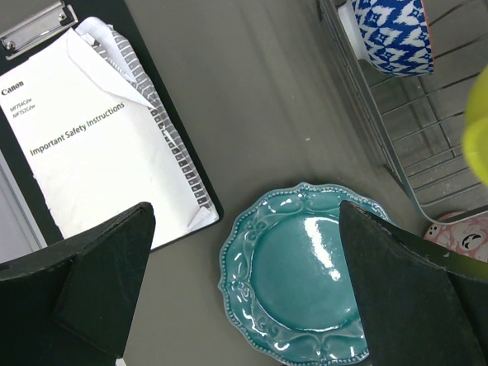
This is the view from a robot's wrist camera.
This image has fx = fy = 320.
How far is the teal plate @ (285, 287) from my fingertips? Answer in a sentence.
The distance separating the teal plate @ (285, 287) from the fingertips is 9.7 inches.
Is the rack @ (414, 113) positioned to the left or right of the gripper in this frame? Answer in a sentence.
With the gripper as reference, the rack @ (414, 113) sits to the right.
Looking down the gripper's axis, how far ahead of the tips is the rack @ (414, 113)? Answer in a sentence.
The fingertips would draw even with the rack @ (414, 113) after a forward move of 7.4 inches.
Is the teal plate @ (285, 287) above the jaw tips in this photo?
No.
